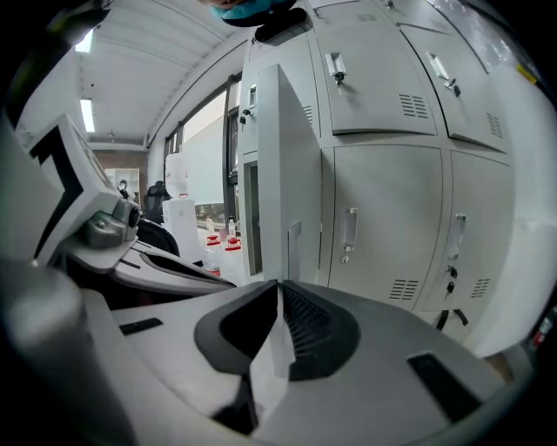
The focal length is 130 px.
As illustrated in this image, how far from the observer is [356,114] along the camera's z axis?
0.753ft

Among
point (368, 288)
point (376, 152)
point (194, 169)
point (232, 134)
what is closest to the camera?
point (376, 152)

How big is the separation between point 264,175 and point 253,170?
36.4cm

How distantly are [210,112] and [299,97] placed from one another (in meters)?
2.283

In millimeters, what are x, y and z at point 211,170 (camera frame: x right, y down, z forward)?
(-994, -703, 1697)

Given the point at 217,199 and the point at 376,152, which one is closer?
the point at 376,152

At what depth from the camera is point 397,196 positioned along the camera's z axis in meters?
0.231

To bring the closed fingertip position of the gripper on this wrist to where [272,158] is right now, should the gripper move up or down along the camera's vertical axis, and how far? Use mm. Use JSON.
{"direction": "up", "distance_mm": 104}

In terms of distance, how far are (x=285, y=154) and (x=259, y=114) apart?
0.047 meters

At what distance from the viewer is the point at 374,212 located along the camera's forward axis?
0.858 ft

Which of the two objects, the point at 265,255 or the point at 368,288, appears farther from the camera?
the point at 368,288

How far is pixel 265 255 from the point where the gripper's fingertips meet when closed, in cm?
2.3

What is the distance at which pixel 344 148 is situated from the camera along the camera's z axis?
0.270 metres

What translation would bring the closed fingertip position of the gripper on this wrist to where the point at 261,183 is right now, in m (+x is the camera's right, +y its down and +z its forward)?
(-0.010, -0.084, 0.003)

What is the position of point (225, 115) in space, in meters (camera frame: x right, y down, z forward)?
(-0.709, -1.333, 1.354)

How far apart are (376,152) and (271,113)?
267mm

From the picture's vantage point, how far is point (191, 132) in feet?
6.497

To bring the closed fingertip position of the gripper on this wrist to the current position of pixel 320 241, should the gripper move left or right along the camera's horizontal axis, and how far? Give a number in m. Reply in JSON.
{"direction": "right", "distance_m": 0.111}

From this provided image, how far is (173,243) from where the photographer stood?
0.358m

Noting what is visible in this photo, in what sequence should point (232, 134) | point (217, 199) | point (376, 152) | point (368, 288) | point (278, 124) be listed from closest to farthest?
1. point (278, 124)
2. point (376, 152)
3. point (368, 288)
4. point (232, 134)
5. point (217, 199)

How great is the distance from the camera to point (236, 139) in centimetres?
144.6

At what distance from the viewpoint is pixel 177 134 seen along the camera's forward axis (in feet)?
7.146

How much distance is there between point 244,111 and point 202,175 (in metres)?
1.868

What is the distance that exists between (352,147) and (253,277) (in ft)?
1.742

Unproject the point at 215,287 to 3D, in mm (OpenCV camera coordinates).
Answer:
(-57, 60, 99)

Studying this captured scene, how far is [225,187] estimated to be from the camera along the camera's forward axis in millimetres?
1480

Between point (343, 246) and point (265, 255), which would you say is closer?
point (265, 255)
